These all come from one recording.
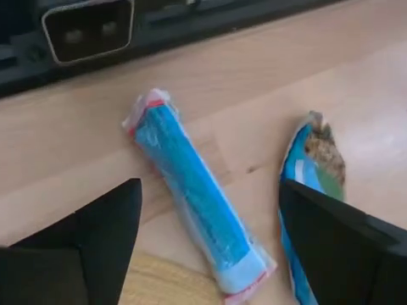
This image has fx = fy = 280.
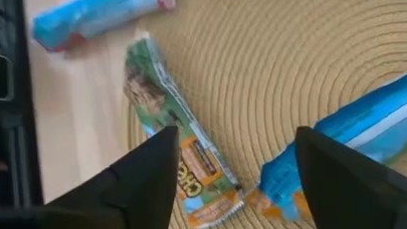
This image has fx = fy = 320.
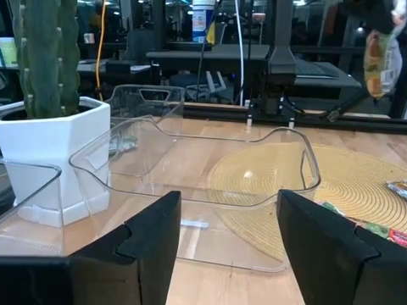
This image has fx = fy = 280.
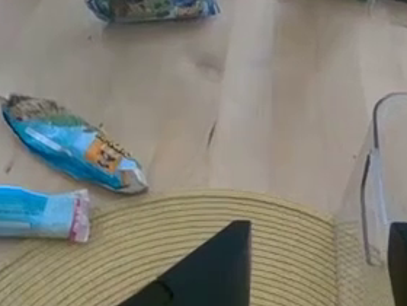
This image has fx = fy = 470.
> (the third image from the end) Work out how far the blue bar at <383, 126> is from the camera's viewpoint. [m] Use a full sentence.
The blue bar at <383, 126> appears at a camera distance of 0.145 m.
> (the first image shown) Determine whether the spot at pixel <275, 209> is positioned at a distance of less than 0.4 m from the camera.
Yes
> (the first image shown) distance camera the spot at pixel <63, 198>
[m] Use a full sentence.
The estimated depth of the spot at pixel <63, 198> from the camera is 0.144 m.
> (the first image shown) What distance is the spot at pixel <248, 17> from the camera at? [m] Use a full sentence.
The spot at pixel <248, 17> is at a depth of 0.203 m.
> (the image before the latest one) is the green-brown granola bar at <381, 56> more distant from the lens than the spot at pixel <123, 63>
No
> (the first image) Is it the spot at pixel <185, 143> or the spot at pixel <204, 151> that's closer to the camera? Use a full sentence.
The spot at pixel <185, 143> and the spot at pixel <204, 151> differ in depth, and the closer of them is the spot at pixel <185, 143>.
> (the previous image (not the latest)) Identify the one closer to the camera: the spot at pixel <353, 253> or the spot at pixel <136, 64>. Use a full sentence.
Of the spot at pixel <136, 64> and the spot at pixel <353, 253>, the one nearer the lens is the spot at pixel <353, 253>.
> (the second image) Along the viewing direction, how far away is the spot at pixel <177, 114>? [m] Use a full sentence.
The spot at pixel <177, 114> is at a depth of 0.204 m.
